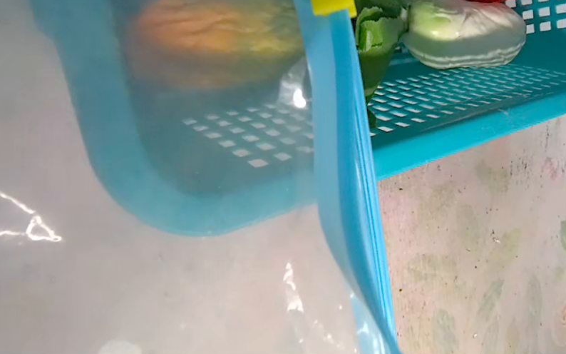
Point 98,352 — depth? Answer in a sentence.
It's roughly 263 millimeters from the lens.
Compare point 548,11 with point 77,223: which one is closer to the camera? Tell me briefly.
Point 77,223, I think.
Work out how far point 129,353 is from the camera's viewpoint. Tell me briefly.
About 270 millimeters from the camera.
